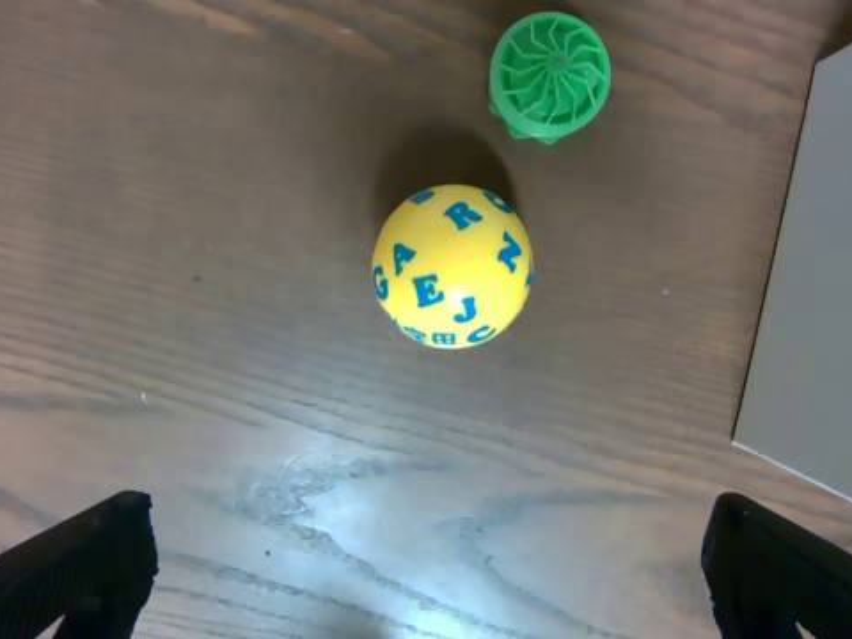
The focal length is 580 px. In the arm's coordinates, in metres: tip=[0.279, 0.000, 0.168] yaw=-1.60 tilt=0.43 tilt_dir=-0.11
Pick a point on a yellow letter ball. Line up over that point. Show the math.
Yellow letter ball: pixel (453, 267)
Going straight down, the gripper lands at: (405, 379)
Offset right in the picture ≈ 0.017 m
Offset up in the picture ≈ 0.050 m
Picture right, in the arm's axes = (cos(yaw), sin(yaw)) = (cos(-1.60), sin(-1.60)) = (-0.029, -1.000)
Picture up, in the arm's axes = (-sin(yaw), cos(yaw)) = (1.000, -0.029)
Move = offset right · picture right + offset up · picture up = 0.017 · (-0.029, -1.000) + 0.050 · (1.000, -0.029) = (0.050, -0.018) m
New position = tip + move = (0.279, 0.000) + (0.050, -0.018) = (0.329, -0.018) m
Distance to move = √(0.050² + (-0.018)²) = 0.053 m
Lined up before moving (within 0.02 m)? 0.053 ≥ 0.02, so no
